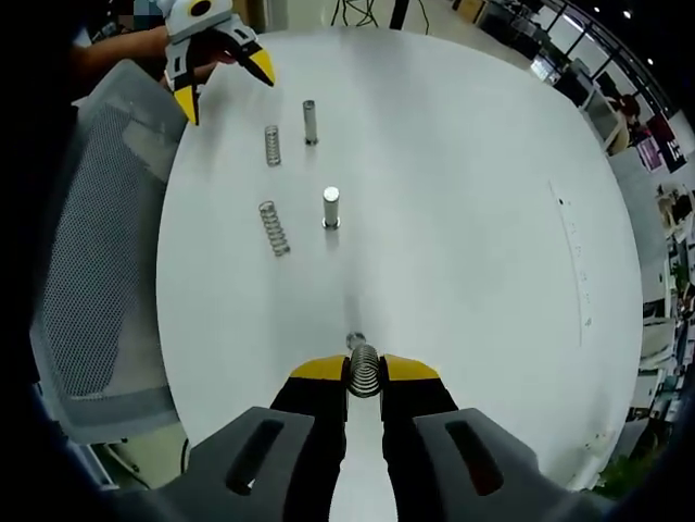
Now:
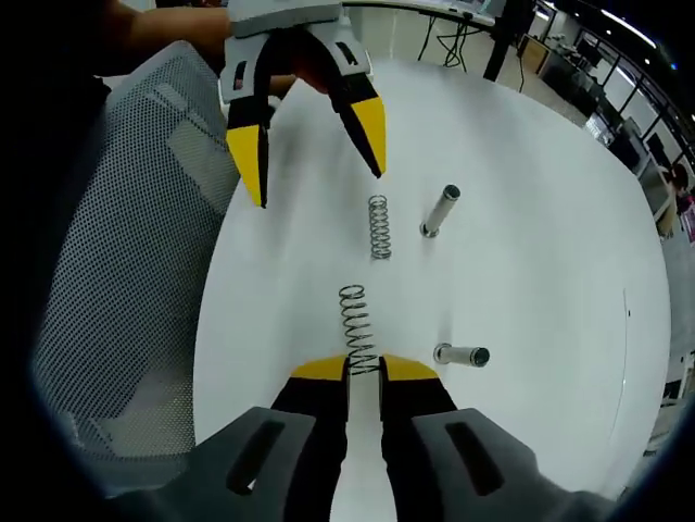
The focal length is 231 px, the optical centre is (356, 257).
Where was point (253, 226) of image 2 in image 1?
[189, 181]
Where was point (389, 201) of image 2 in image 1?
[283, 137]
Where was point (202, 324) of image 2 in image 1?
[160, 262]
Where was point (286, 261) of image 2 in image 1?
[212, 196]
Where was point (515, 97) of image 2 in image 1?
[422, 41]
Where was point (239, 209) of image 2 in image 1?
[179, 173]
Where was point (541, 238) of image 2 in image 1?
[429, 141]
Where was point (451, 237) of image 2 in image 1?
[334, 150]
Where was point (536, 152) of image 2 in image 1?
[433, 80]
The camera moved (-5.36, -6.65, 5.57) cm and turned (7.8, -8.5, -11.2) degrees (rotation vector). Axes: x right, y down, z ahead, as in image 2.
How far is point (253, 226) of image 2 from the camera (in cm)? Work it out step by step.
In image 1: (189, 181)
Lens distortion: too large to triangulate
Depth ≈ 20.1 cm
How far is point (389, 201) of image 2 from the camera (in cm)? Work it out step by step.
In image 1: (283, 137)
Lens distortion: too large to triangulate
Depth ≈ 20.7 cm
